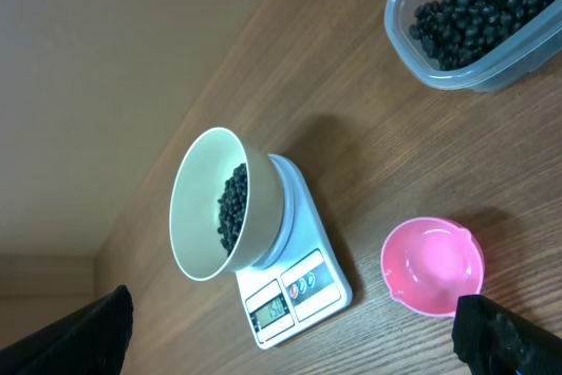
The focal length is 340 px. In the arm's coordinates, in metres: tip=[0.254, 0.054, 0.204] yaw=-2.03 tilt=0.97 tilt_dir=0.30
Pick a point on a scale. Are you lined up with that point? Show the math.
Scale: at (294, 285)
Where the gripper would land if lowered straight down: (512, 280)
Error right in the image ~ -0.204 m
Error up in the image ~ -0.014 m
Image right, in the arm's axes = (cos(yaw), sin(yaw)) = (cos(-2.03), sin(-2.03)) = (-0.443, -0.896)
Image up, in the arm's axes = (-sin(yaw), cos(yaw)) = (0.896, -0.443)
Move = error right * image right + error up * image up = -0.204 * (-0.443, -0.896) + (-0.014) * (0.896, -0.443) = (0.078, 0.189) m
Goal = tip + move = (0.254, 0.054) + (0.078, 0.189) = (0.332, 0.243) m
Distance to move = sqrt(0.078**2 + 0.189**2) = 0.204 m
Lined up (within 0.02 m)? 0.204 >= 0.02, so no
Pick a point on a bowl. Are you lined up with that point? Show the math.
Bowl: at (219, 152)
Where the gripper would land if lowered straight down: (512, 280)
Error right in the image ~ -0.282 m
Error up in the image ~ 0.140 m
Image right, in the arm's axes = (cos(yaw), sin(yaw)) = (cos(-2.03), sin(-2.03)) = (-0.443, -0.896)
Image up, in the arm's axes = (-sin(yaw), cos(yaw)) = (0.896, -0.443)
Move = error right * image right + error up * image up = -0.282 * (-0.443, -0.896) + 0.140 * (0.896, -0.443) = (0.250, 0.191) m
Goal = tip + move = (0.254, 0.054) + (0.250, 0.191) = (0.504, 0.245) m
Distance to move = sqrt(0.250**2 + 0.191**2) = 0.315 m
Lined up (within 0.02 m)? 0.315 >= 0.02, so no
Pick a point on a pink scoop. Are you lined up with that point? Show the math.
Pink scoop: at (432, 255)
Where the gripper would land if lowered straight down: (512, 280)
Error right in the image ~ -0.051 m
Error up in the image ~ 0.018 m
Image right, in the arm's axes = (cos(yaw), sin(yaw)) = (cos(-2.03), sin(-2.03)) = (-0.443, -0.896)
Image up, in the arm's axes = (-sin(yaw), cos(yaw)) = (0.896, -0.443)
Move = error right * image right + error up * image up = -0.051 * (-0.443, -0.896) + 0.018 * (0.896, -0.443) = (0.039, 0.038) m
Goal = tip + move = (0.254, 0.054) + (0.039, 0.038) = (0.293, 0.092) m
Distance to move = sqrt(0.039**2 + 0.038**2) = 0.054 m
Lined up (within 0.02 m)? 0.054 >= 0.02, so no
